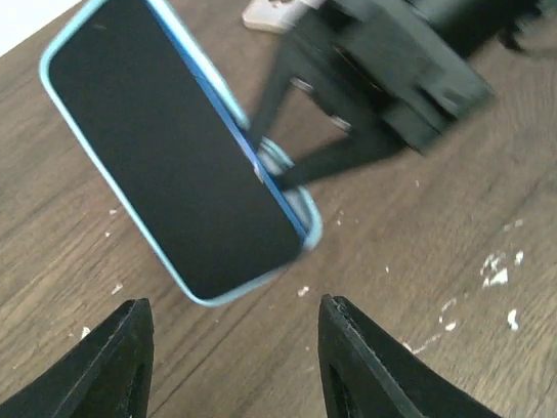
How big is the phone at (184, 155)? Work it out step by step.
Real span ≈ 15.4 cm
Endpoints: (79, 11), (272, 276)
Apparent span = √((272 − 79)² + (276 − 11)²) = 328 px
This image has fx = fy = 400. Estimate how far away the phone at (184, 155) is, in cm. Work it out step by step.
Depth = focal length × real span / apparent span = 400 × 15.4 / 328 = 18.8 cm
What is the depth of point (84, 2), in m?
0.613
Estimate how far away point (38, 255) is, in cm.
35.9
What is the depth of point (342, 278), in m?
0.289
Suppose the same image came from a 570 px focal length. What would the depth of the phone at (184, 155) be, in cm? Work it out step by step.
Depth = focal length × real span / apparent span = 570 × 15.4 / 328 = 26.8 cm
